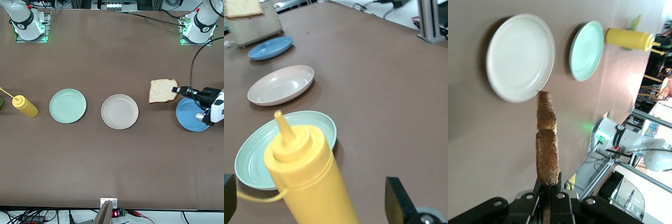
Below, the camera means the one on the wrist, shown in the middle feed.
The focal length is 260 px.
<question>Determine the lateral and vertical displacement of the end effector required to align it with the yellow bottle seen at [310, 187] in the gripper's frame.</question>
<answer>0.2 inches to the left, 1.3 inches down</answer>
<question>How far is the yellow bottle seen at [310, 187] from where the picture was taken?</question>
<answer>8.9 inches</answer>
